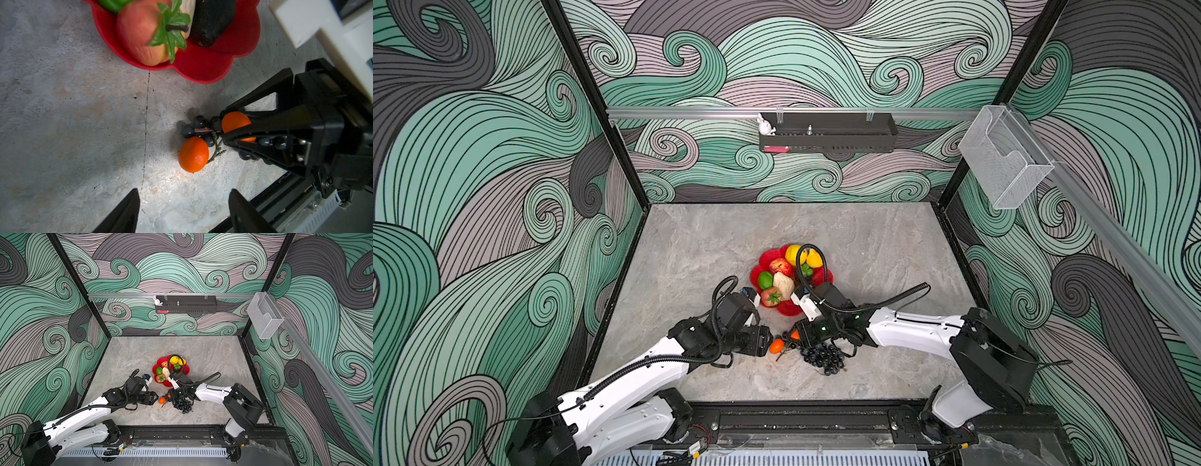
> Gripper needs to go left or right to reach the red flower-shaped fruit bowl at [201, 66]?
right
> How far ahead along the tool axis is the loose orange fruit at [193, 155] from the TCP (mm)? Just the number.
59
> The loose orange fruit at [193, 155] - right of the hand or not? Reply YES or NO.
YES.
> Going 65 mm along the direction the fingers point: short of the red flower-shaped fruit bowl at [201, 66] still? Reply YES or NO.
YES.
